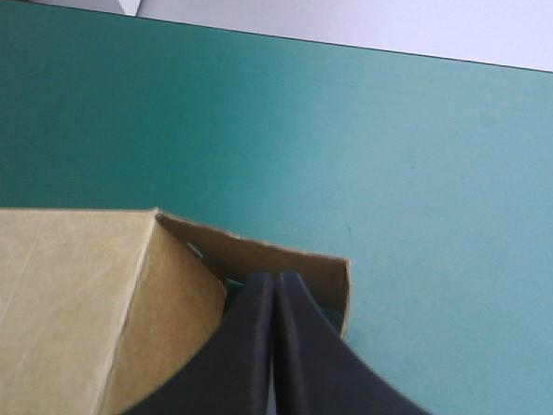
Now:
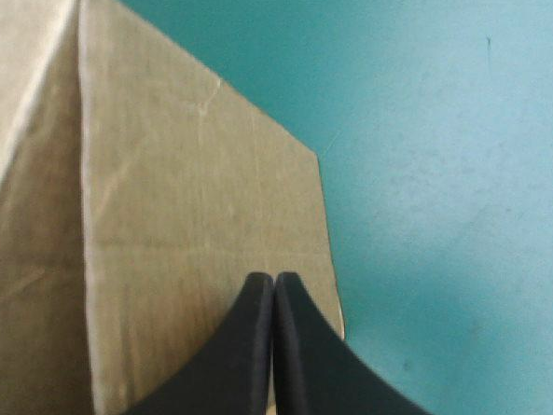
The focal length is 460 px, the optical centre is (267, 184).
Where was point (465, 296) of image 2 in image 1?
hidden
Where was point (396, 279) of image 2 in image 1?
hidden
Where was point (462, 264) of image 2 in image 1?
hidden
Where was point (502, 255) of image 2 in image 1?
[364, 347]
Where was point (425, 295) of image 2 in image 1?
hidden
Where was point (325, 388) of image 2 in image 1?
on the gripper
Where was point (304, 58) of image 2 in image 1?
[238, 233]
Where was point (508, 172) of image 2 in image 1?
[361, 298]
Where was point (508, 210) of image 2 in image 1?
[364, 320]
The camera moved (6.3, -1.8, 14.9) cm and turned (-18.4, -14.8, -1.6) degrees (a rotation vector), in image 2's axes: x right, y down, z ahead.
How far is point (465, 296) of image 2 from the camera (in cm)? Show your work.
Same point in image 1: hidden, so can't triangulate
Depth ≈ 22.2 cm
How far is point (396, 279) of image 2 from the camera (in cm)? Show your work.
Same point in image 1: hidden, so can't triangulate
Depth ≈ 23.4 cm
